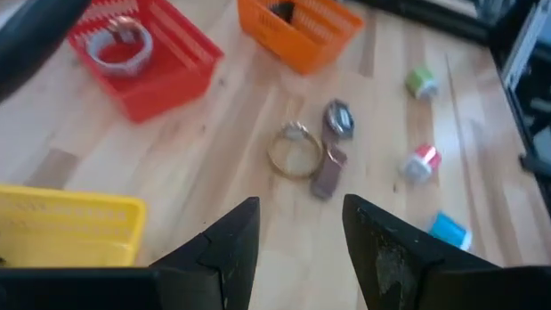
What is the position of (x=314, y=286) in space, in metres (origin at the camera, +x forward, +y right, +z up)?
(0.237, 0.033, -0.109)

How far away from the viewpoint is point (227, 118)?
32.1 cm

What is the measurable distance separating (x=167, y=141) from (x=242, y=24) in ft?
0.700

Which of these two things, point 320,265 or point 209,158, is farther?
point 209,158

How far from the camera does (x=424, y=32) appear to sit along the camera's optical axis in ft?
1.756

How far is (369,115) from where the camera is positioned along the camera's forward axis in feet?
1.220

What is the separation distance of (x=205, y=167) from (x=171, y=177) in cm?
3.2

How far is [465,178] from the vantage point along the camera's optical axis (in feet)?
1.125

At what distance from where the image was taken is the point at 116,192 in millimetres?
248

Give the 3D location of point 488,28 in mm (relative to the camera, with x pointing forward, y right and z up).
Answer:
(542, 406, 241)

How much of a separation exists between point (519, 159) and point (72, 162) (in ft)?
1.733

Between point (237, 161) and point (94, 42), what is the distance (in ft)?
0.670

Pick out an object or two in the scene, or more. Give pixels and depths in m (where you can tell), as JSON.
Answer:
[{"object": "orange bin", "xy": [299, 27]}, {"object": "red bin", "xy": [139, 58], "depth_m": 0.314}]

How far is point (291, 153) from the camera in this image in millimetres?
311

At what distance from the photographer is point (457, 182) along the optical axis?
1.106 feet

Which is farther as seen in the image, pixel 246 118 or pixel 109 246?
pixel 246 118

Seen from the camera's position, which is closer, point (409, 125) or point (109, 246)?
point (109, 246)

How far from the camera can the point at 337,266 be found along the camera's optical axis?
251 millimetres
